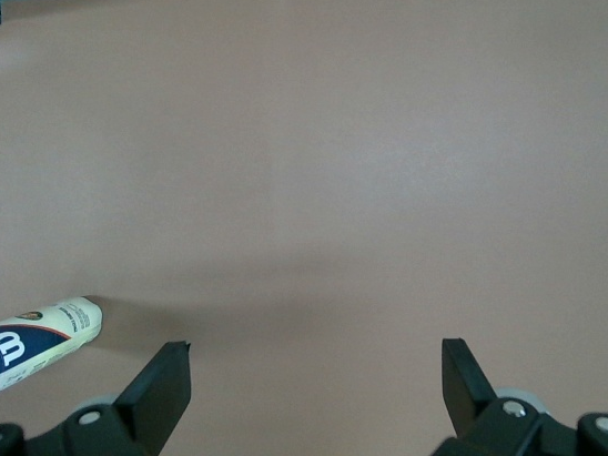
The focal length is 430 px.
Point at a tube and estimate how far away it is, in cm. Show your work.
Location: (38, 343)
Endpoints: (23, 314), (50, 364)
Apparent span = √((50 − 23)² + (364 − 314)²) = 57 px
Real span ≈ 6.8 cm
Distance from the camera = focal length × real span / apparent span = 430 × 6.8 / 57 = 51.3 cm
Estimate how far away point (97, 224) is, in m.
0.65
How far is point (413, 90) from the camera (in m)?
0.64
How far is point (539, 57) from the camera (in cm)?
64.2
